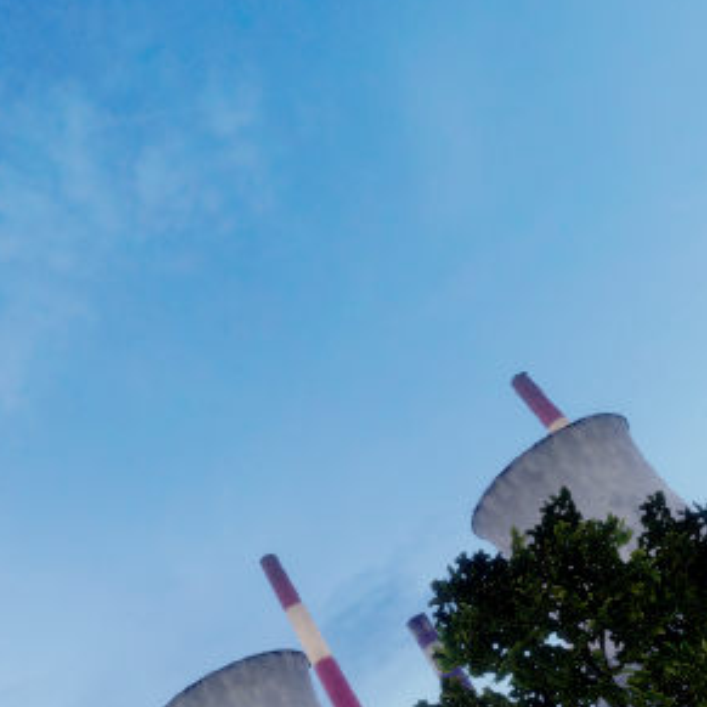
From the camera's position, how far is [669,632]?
1649cm

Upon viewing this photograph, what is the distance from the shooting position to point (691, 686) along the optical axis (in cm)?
1580

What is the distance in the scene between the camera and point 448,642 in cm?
1781

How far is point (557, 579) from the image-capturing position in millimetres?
17214

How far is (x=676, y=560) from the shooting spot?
1709 centimetres

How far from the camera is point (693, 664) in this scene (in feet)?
54.1
